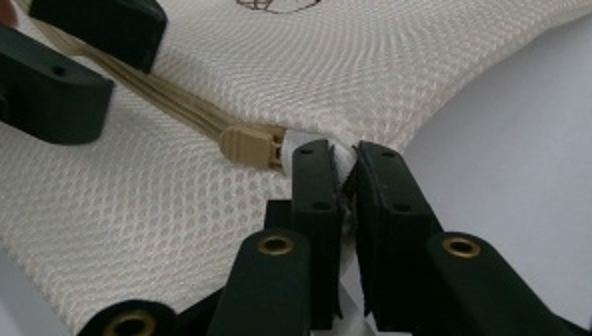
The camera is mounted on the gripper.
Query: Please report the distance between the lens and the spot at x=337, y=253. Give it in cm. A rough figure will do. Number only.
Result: 8
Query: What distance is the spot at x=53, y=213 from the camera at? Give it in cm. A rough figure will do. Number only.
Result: 13
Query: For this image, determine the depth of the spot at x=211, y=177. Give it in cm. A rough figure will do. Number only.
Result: 12
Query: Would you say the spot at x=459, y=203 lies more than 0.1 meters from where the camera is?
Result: yes
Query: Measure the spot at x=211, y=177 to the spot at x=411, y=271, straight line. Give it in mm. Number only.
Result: 64
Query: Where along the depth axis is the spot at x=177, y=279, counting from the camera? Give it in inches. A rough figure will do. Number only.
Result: 4
